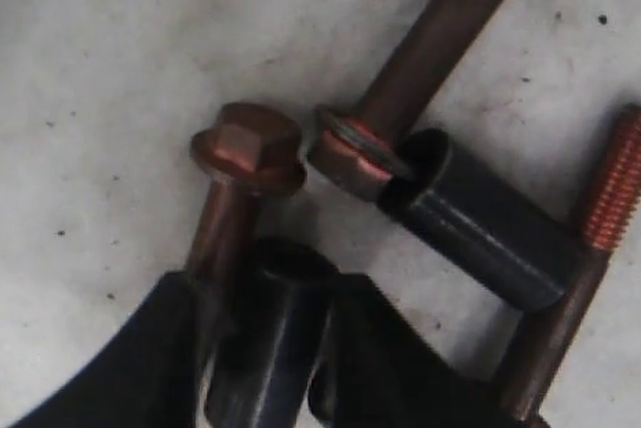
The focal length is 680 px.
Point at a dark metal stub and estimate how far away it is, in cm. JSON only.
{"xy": [459, 206], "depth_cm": 11.5}
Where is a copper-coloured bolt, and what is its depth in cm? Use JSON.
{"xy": [247, 151], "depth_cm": 10.7}
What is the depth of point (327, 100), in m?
0.123
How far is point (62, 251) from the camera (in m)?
0.128
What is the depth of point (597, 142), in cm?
13.1
